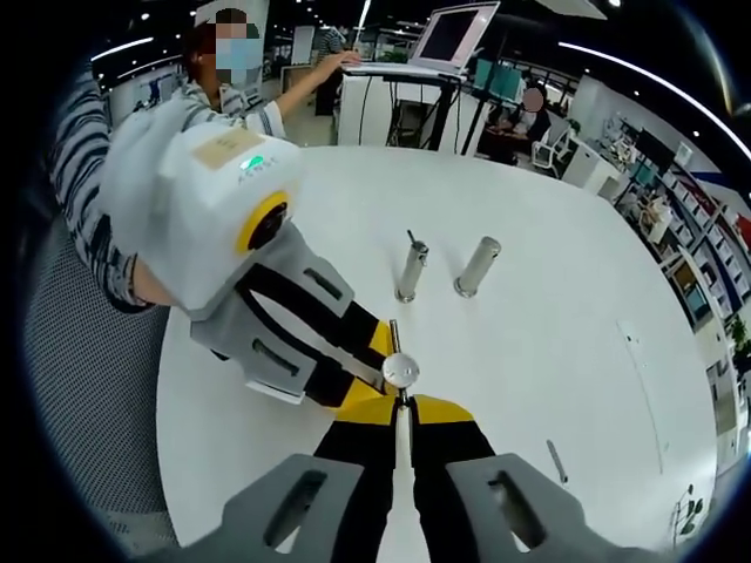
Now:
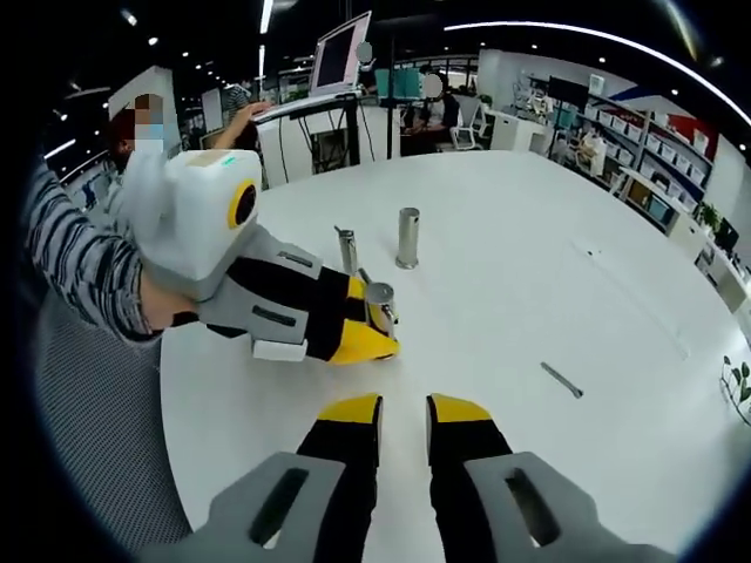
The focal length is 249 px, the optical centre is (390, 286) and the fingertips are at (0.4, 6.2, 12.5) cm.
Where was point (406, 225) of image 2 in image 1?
[483, 255]
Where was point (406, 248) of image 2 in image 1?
[471, 275]
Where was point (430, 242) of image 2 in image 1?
[494, 274]
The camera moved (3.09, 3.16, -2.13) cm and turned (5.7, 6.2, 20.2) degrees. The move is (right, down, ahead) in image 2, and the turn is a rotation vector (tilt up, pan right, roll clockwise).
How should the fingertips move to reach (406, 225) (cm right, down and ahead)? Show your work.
Same point in image 1: (483, 255)
Lens distortion: too large to triangulate
Depth by eye ≈ 23.2 cm
Right of the camera ≈ 1.5 cm
Down from the camera ≈ -5.9 cm
From the fingertips = (right, down, depth) − fingertips = (1.5, -5.9, 23.2) − (0.4, 6.2, 12.5) = (1.1, -12.1, 10.7) cm
Is that point where the fingertips would close? no
